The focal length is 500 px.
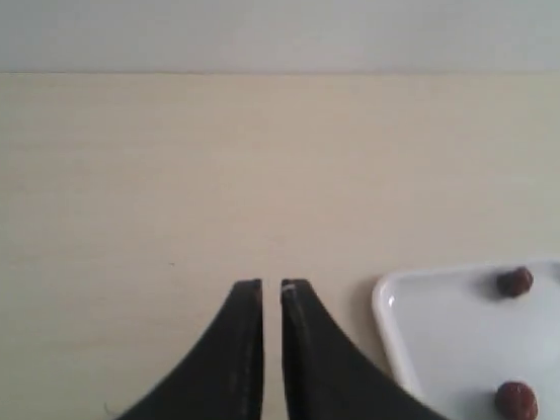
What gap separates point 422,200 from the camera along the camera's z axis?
0.463 metres

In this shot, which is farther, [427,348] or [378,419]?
[427,348]

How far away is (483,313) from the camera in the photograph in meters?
0.402

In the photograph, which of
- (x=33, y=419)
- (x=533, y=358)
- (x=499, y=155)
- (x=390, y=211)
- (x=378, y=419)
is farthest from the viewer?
(x=499, y=155)

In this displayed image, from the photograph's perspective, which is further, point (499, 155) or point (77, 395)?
point (499, 155)

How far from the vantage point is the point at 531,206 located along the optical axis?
18.84 inches

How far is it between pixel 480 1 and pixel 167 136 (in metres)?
0.342

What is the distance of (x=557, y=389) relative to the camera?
0.374m

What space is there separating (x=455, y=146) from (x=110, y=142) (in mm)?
339

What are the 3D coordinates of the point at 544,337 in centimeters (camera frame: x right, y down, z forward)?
(20.2, 9.7, 39.7)

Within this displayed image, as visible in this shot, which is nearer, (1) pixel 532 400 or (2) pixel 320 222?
(1) pixel 532 400

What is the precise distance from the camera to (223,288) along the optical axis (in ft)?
1.253

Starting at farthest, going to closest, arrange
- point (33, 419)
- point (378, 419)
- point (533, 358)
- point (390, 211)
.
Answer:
1. point (390, 211)
2. point (533, 358)
3. point (33, 419)
4. point (378, 419)

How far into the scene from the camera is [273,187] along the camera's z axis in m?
0.446

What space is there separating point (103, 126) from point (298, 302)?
15.93 inches

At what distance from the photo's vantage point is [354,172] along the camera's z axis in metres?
0.472

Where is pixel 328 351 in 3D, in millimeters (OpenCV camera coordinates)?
(8, 24, 85)

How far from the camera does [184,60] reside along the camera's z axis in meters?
0.512

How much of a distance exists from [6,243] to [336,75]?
1.208 ft

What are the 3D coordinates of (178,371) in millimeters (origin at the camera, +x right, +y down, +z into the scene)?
(-16, 25, 79)

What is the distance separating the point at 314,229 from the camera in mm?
427

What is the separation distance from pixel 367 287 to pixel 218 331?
32.2 cm

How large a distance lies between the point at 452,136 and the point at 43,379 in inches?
16.82
